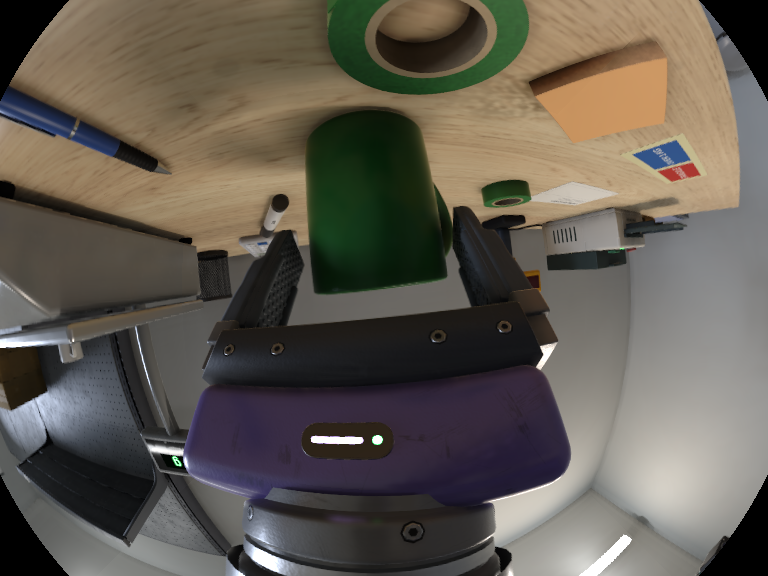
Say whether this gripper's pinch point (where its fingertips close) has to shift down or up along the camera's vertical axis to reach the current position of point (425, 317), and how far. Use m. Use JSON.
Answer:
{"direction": "down", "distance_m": 0.039}

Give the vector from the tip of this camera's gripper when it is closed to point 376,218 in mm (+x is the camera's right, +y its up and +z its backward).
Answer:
(3, 0, 38)

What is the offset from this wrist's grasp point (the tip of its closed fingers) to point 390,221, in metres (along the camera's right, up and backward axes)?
(0.009, -0.001, 0.037)

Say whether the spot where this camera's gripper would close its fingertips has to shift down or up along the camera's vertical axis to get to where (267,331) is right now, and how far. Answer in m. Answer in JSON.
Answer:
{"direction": "down", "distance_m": 0.044}

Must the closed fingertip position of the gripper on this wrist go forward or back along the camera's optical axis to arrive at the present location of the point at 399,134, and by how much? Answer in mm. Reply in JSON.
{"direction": "back", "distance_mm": 35}

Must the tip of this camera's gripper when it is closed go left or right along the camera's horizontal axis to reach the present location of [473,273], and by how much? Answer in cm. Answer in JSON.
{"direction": "right", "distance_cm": 4.8}

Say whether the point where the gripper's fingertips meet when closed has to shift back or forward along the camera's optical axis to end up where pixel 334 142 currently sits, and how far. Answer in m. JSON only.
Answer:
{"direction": "back", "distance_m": 0.037}

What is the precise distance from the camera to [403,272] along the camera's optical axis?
0.377ft

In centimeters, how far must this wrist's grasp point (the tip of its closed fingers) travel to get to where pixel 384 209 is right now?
3.9

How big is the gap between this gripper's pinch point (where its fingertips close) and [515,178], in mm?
200

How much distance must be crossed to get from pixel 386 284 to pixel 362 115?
0.286 ft

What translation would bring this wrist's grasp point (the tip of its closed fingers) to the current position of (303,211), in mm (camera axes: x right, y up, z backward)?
(-94, 64, -150)

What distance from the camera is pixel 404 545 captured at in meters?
0.025

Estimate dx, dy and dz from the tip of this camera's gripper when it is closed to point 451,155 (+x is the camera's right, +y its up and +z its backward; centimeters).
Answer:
(6.1, 7.6, -3.4)

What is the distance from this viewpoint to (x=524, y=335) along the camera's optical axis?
0.190ft

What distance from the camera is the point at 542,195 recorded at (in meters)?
0.311

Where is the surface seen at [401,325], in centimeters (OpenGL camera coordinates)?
(0.5, -1.0, -6.7)

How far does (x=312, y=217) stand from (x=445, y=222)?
0.107 meters

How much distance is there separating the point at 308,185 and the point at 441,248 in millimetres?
80

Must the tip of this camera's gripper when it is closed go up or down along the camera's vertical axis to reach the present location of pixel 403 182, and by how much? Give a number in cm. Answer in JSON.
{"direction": "up", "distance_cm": 2.0}
